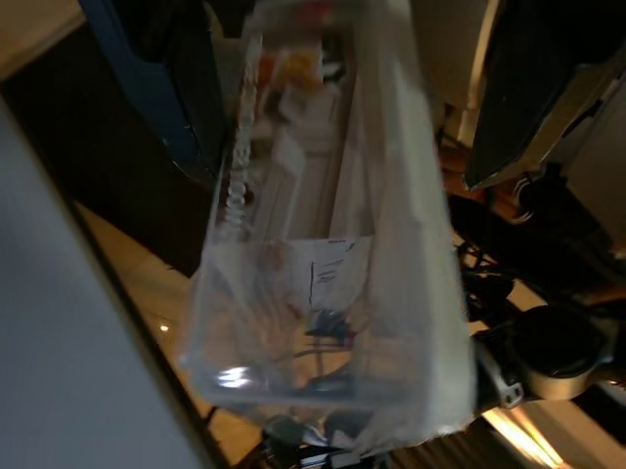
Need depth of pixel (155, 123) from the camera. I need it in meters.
about 0.076 m
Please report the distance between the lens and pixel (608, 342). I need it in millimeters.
about 296 mm
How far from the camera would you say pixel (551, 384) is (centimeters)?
about 29.7 cm
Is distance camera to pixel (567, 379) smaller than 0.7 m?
yes
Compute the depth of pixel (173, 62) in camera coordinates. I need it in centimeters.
about 6.5 cm
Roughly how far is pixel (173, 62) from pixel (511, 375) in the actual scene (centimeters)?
about 33.2 cm
